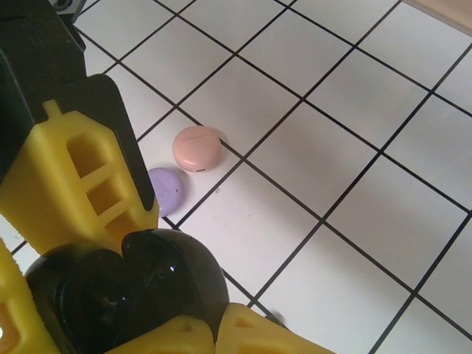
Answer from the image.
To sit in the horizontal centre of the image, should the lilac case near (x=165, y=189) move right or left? right
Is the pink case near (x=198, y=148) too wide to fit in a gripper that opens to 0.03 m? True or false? True.
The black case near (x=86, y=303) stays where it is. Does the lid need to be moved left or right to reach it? left
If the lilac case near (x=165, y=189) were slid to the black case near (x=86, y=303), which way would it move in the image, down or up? down
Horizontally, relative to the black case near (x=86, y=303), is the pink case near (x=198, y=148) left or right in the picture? right
